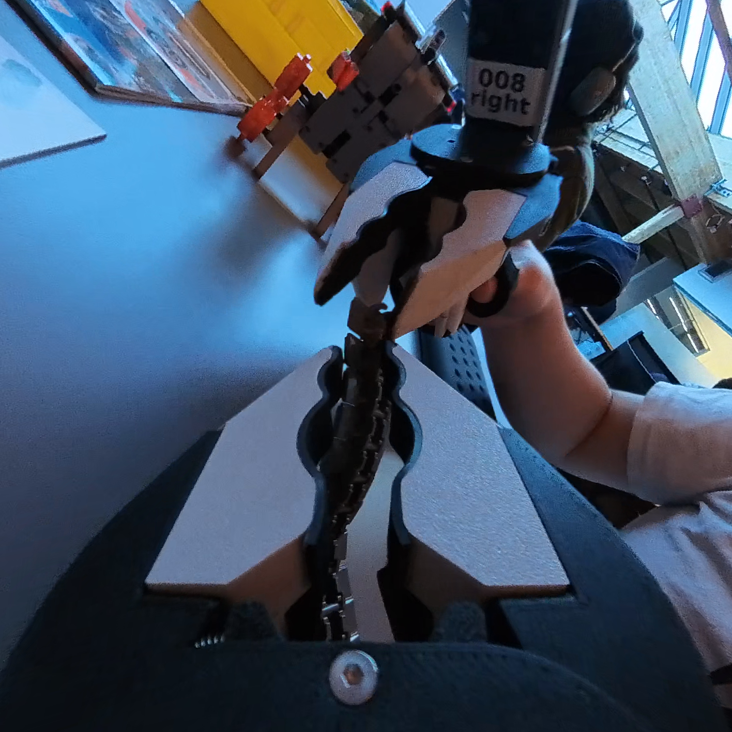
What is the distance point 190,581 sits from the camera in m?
0.063

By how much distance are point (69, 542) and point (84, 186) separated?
0.152m

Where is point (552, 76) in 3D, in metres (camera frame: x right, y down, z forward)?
(0.089, -0.138, 0.208)

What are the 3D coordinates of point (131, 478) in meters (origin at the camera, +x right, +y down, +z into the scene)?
(-0.074, 0.036, 0.130)

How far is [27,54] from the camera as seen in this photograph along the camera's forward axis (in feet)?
0.671

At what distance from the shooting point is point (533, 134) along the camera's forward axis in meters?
0.234

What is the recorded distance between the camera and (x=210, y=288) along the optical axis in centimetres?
21.3

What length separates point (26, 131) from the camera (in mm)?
176

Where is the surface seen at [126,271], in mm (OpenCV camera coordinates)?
(-101, -39, 177)

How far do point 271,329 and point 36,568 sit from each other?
15.4cm

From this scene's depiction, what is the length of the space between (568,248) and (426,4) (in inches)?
114.61

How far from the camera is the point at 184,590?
2.44 inches

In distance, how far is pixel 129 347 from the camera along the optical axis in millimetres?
157

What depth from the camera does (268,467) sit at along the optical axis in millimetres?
84

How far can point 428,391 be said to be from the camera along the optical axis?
108 mm
